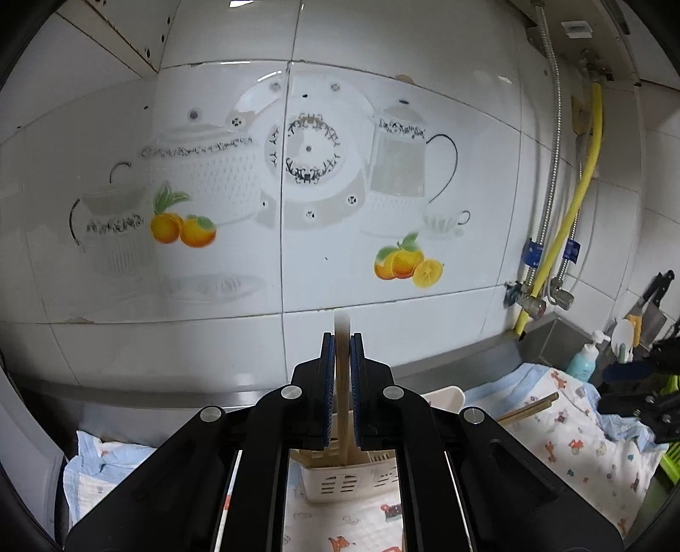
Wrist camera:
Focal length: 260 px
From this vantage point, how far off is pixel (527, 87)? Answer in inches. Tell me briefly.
The distance between the lens and pixel (527, 87) is 10.0 in.

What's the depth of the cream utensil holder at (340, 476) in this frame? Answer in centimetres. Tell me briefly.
The cream utensil holder at (340, 476) lies at roughly 19.4 cm from the camera.

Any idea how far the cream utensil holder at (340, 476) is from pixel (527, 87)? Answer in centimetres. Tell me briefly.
From the cream utensil holder at (340, 476) to pixel (527, 87) it is 57.4 cm.

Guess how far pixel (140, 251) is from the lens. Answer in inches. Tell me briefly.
The distance between the lens and pixel (140, 251) is 7.6 in.

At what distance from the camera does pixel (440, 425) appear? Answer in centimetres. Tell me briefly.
Looking through the camera, pixel (440, 425) is about 6.8 cm away.

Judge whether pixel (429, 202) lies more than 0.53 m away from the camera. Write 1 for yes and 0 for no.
0

